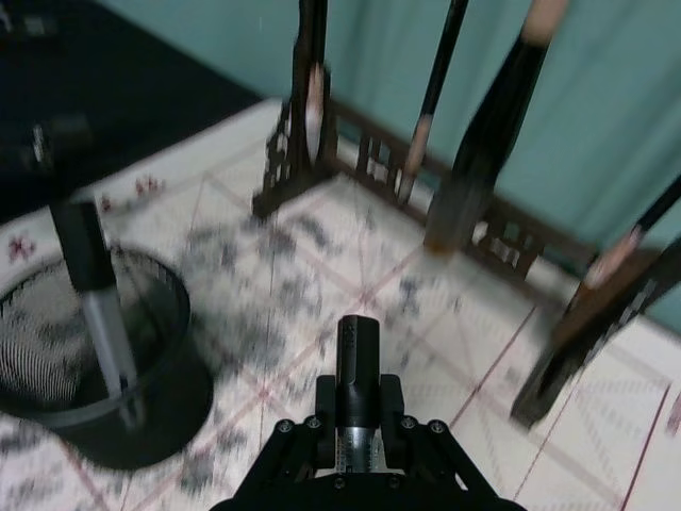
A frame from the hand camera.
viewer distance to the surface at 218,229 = 35 cm
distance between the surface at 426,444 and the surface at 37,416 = 15 cm
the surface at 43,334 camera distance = 23 cm
